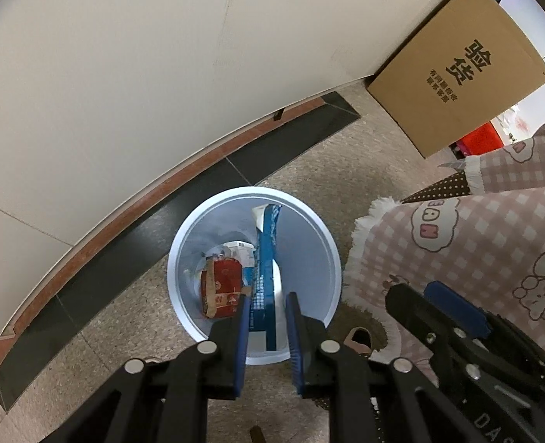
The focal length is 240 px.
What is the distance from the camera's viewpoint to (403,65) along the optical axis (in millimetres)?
747

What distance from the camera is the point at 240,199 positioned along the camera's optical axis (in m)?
0.343

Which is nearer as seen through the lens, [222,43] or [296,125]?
[222,43]

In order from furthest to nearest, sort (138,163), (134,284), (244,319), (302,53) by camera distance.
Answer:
(134,284), (302,53), (138,163), (244,319)

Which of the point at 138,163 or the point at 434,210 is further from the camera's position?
the point at 138,163

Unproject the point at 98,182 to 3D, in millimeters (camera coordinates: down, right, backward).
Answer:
(-73, -293, -322)

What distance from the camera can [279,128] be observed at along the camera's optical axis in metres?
0.723

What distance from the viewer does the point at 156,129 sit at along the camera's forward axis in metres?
0.347

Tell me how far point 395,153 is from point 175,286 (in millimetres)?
951

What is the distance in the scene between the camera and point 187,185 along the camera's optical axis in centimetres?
58.1

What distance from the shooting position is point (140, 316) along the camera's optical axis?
1.497 ft

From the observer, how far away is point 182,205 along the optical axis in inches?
22.16

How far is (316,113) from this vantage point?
0.794 meters

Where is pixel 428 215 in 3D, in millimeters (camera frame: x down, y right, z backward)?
(-10, 169, -219)

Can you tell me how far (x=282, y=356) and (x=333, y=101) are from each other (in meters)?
0.901

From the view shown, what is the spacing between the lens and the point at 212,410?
1.413 feet

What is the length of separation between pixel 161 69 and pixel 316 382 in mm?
347

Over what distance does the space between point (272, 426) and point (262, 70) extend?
32.85 inches

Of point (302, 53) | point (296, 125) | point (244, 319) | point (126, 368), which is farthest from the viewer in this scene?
point (296, 125)

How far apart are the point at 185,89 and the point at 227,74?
0.279 ft

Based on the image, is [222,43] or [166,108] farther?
[166,108]

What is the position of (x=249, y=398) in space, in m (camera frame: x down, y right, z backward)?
(0.431, -0.055, -0.466)

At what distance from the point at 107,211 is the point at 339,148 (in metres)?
0.712
